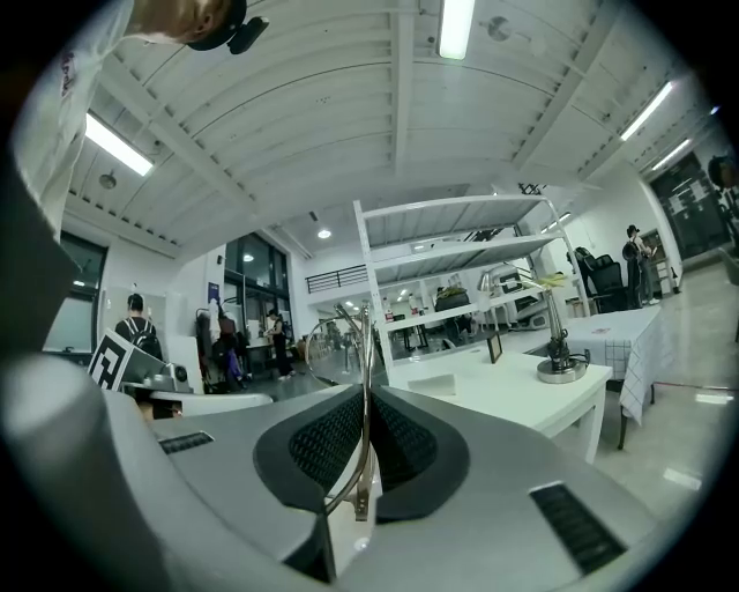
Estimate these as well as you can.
Straight-line distance, the surface at x=364, y=227 to the surface at x=239, y=252: 4.93 m.
Relative to the camera, the surface at x=239, y=252 sits at a depth of 4.31 m.
In this image, the surface at x=217, y=364 is behind the surface at x=515, y=354 by roughly 1.78 m.
The distance of the surface at x=515, y=354 from the surface at x=467, y=377 is about 0.28 m.
The estimated depth of the surface at x=510, y=386 from the camera is 0.39 m.
The surface at x=234, y=384 lies at roughly 2.41 m from the camera.
The depth of the surface at x=467, y=377 is 0.57 m.
